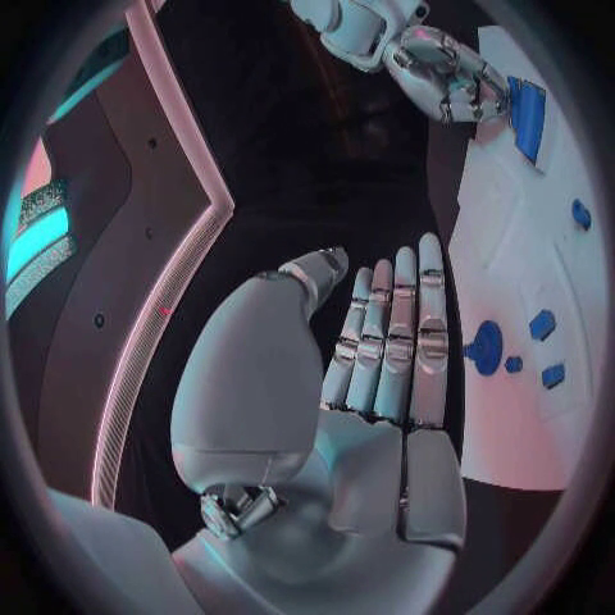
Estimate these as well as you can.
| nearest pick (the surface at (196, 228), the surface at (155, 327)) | the surface at (155, 327) |
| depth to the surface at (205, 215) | 50.8 inches |
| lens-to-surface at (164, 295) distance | 42.7 inches |
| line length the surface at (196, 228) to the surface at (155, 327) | 28.4 inches |
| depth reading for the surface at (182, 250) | 45.6 inches |
